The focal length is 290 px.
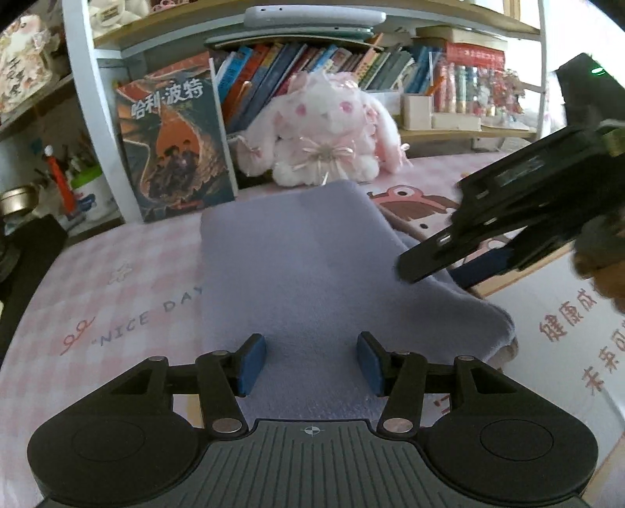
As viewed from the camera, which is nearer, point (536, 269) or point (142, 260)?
point (536, 269)

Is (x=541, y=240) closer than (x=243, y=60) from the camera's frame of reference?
Yes

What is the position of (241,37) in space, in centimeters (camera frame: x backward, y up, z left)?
(-34.9, 37.2, 11.6)

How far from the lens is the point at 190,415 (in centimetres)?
17.4

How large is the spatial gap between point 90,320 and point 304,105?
382 millimetres

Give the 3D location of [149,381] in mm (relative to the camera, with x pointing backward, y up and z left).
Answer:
(-74, -34, 50)

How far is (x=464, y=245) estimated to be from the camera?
11.6 cm

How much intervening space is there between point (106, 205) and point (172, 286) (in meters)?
0.335

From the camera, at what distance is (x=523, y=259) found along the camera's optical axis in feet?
0.535

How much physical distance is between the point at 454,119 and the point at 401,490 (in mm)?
632

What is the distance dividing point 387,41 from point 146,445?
0.674 metres

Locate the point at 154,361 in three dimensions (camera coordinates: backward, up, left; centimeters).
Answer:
(-8.6, -3.2, 5.5)

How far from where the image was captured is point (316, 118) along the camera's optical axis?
1.169 ft

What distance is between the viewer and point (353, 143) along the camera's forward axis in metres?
0.376

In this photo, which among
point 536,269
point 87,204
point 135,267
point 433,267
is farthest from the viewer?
point 87,204

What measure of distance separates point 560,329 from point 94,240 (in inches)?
25.59

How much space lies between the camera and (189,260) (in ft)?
1.043

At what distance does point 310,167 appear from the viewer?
1.293 ft

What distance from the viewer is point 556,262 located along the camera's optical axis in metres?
0.243

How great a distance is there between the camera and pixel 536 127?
1.691ft

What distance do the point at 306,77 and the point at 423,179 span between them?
230mm

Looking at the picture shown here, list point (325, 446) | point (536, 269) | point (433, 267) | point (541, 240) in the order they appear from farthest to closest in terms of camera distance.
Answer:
point (536, 269), point (541, 240), point (433, 267), point (325, 446)

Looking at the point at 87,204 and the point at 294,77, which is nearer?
the point at 294,77
